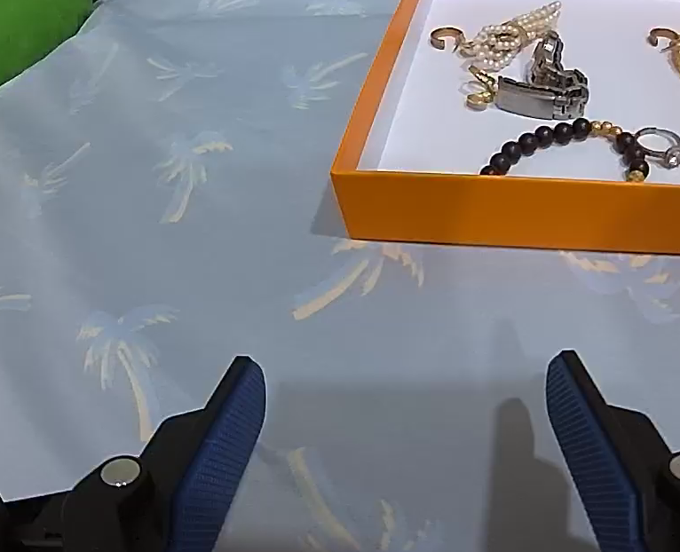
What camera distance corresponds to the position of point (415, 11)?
26.1 cm

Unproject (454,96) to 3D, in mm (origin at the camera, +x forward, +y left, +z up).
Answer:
(231, -50, 80)

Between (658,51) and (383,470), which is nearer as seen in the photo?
(383,470)

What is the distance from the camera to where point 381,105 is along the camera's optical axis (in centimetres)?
21.1

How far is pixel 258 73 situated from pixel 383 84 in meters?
0.09

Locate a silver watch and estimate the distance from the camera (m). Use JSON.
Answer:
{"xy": [544, 82], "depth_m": 0.212}

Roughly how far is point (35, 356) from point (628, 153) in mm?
237

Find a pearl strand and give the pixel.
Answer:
(512, 33)

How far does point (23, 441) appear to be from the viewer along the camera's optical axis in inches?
6.33

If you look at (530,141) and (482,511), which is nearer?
(482,511)

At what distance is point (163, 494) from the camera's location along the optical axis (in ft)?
0.25

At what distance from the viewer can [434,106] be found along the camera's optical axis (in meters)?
0.23

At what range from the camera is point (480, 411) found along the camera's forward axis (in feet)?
0.46

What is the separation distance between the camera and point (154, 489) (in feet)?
0.25

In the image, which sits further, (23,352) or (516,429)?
(23,352)

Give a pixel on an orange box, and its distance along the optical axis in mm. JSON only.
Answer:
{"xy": [625, 222], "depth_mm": 150}

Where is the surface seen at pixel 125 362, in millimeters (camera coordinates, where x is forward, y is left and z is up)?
(175, 73, -30)

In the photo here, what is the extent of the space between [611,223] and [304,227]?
10.6 centimetres

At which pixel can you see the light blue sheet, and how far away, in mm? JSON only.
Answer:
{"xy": [46, 264], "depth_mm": 215}

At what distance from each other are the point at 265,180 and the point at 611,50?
18.0 centimetres

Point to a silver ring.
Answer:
(660, 148)

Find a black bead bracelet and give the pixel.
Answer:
[544, 143]

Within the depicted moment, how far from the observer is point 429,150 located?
21.1 cm
